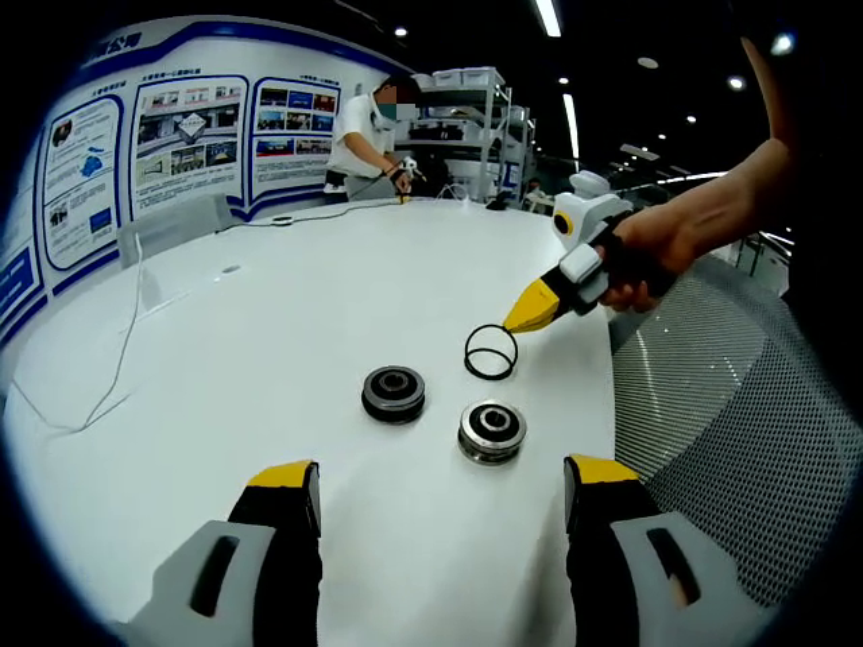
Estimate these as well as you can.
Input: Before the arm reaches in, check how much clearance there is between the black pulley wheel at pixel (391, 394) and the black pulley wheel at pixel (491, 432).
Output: about 2.8 centimetres
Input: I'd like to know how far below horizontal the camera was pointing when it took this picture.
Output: about 30°
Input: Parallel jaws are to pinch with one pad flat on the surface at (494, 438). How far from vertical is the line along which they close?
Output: about 14°
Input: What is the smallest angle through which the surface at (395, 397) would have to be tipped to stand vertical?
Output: about 77°
